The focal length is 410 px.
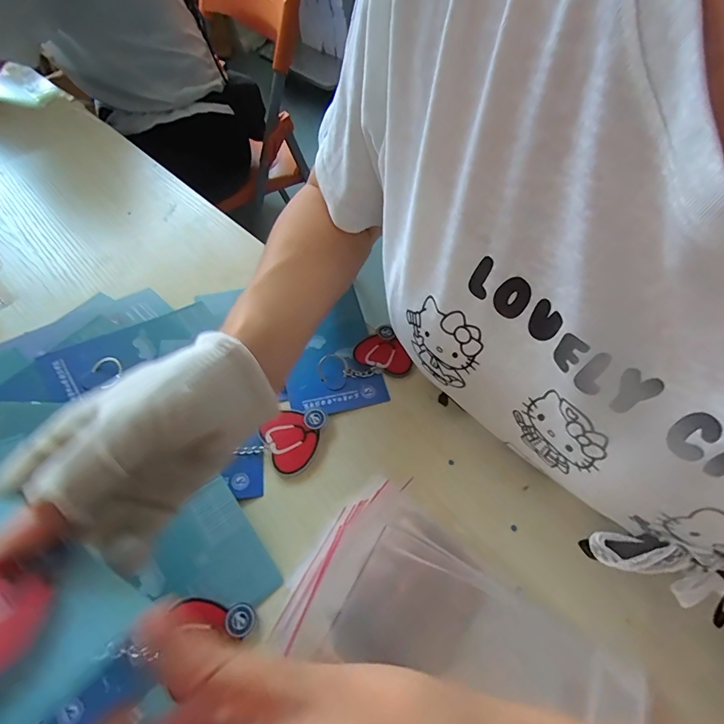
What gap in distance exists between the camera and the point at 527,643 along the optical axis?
23.8 cm

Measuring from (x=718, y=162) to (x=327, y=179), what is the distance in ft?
0.805

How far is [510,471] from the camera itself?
30.0 cm

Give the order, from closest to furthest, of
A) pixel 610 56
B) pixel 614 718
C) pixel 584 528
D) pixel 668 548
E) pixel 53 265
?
pixel 610 56 → pixel 668 548 → pixel 614 718 → pixel 584 528 → pixel 53 265

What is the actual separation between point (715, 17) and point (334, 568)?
0.294 meters

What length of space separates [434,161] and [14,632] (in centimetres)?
23.9

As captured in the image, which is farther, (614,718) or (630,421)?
(614,718)

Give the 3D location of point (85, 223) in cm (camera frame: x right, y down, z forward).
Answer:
(-33.3, -16.7, 49.7)

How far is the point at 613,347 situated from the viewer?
6.83 inches

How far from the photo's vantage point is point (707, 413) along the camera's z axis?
0.160 metres

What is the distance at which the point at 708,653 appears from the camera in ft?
0.772

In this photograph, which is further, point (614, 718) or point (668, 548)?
point (614, 718)

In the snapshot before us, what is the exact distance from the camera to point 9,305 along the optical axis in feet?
1.367

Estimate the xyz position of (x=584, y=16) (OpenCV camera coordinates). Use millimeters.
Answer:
(73, -112, 135)

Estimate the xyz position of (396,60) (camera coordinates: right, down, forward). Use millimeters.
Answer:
(17, -145, 199)

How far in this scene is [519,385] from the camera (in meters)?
0.220

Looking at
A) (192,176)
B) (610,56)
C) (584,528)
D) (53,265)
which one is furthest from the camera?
(192,176)

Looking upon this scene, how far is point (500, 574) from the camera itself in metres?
0.263

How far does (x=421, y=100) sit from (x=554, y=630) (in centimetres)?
29.8

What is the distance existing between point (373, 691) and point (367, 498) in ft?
0.528

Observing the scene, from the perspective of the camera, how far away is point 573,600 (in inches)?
9.96

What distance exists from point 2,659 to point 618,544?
0.815 feet

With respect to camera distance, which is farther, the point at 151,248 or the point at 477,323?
the point at 151,248
